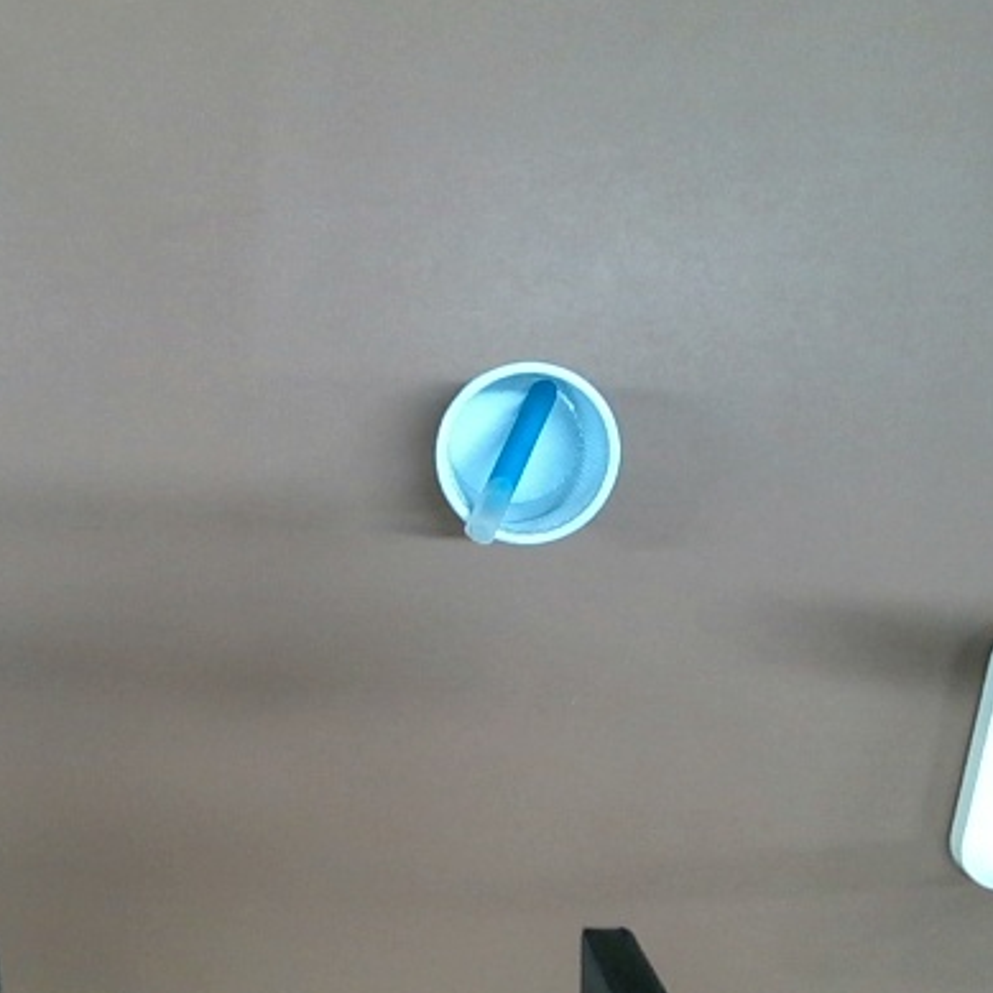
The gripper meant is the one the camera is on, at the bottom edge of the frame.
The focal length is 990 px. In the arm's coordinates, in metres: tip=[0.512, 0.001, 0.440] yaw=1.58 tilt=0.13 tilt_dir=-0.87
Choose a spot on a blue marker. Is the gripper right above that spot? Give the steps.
Blue marker: pixel (493, 499)
Going straight down, the gripper lands at: (404, 539)
Error right in the picture ≈ 0.048 m
Error up in the picture ≈ 0.035 m
Picture right, in the arm's axes = (cos(yaw), sin(yaw)) = (cos(1.58), sin(1.58)) = (-0.009, 1.000)
Picture up, in the arm's axes = (-sin(yaw), cos(yaw)) = (-1.000, -0.009)
Move = error right * picture right + error up * picture up = 0.048 * (-0.009, 1.000) + 0.035 * (-1.000, -0.009) = (-0.035, 0.048) m
New position = tip + move = (0.512, 0.001) + (-0.035, 0.048) = (0.477, 0.049) m
Length of the move = sqrt((-0.035)^2 + 0.048^2) = 0.059 m
Lined up (within 0.02 m)? 0.059 >= 0.02, so no
